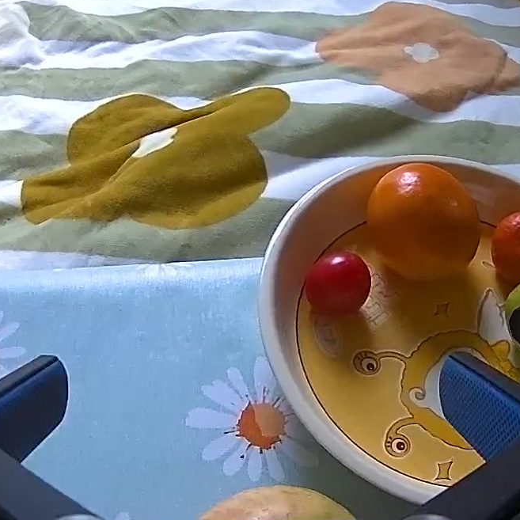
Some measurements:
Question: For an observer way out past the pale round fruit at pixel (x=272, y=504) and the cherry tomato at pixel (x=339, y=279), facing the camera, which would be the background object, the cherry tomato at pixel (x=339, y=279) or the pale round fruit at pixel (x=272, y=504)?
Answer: the pale round fruit

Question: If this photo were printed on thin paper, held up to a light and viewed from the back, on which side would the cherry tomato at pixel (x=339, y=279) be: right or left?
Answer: left

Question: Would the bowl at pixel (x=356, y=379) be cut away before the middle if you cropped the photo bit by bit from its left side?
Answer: no

